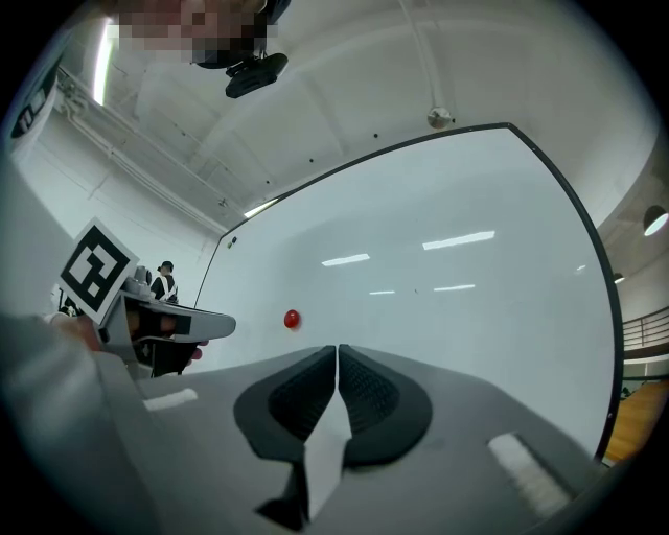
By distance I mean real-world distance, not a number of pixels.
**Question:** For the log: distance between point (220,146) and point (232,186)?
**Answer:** approx 900 millimetres

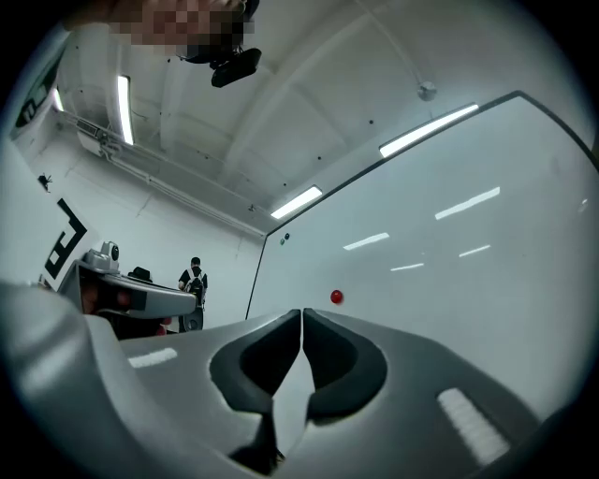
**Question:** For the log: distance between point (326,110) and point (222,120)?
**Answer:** approx 1735 millimetres

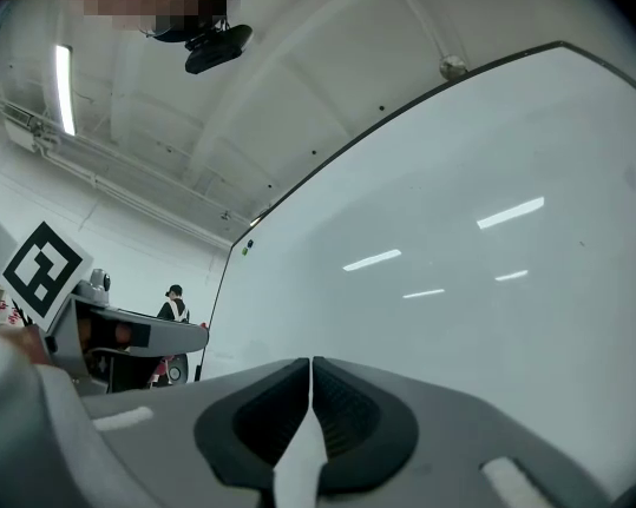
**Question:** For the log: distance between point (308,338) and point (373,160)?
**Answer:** approx 295 millimetres

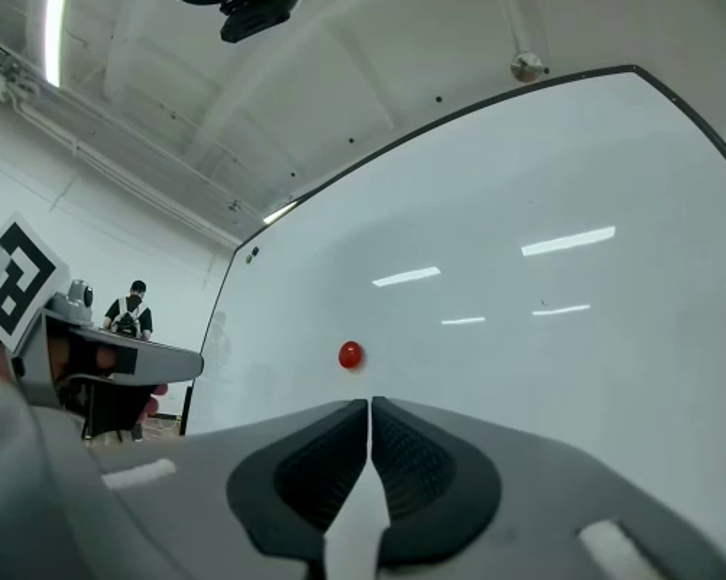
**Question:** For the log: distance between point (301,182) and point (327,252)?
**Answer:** approx 3079 millimetres

